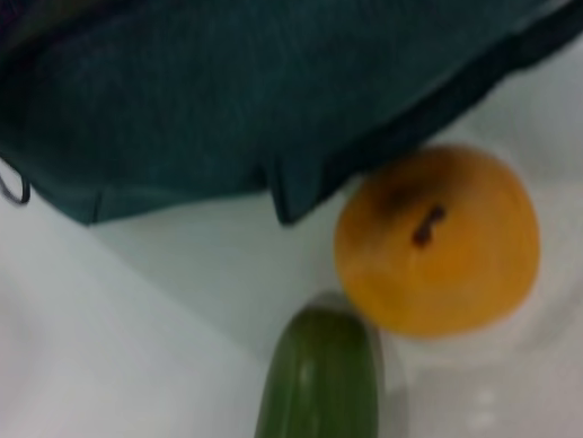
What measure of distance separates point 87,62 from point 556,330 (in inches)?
9.21

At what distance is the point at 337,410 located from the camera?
0.250m

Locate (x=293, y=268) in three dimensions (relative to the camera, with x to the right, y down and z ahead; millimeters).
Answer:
(1, 23, 314)

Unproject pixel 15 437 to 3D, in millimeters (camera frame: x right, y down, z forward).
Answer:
(-124, 98, 312)

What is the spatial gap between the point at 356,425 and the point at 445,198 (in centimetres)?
8.9

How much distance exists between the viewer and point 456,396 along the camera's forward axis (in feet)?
0.975

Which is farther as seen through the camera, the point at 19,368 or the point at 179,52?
the point at 19,368

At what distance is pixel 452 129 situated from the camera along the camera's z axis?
31.7 cm

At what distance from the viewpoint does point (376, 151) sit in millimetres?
262

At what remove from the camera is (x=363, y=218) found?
25.2 centimetres

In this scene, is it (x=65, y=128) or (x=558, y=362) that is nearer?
(x=65, y=128)

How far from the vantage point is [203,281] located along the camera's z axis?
317 millimetres

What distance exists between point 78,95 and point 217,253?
0.174m

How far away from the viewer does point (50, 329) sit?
320 mm

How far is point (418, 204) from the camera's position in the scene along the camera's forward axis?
24.1 centimetres

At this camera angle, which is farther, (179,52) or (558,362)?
(558,362)

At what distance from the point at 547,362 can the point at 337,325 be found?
99mm

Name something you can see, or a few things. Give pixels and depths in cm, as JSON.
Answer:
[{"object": "cucumber", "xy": [315, 400], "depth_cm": 24.9}, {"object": "pear", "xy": [438, 238], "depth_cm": 23.5}]
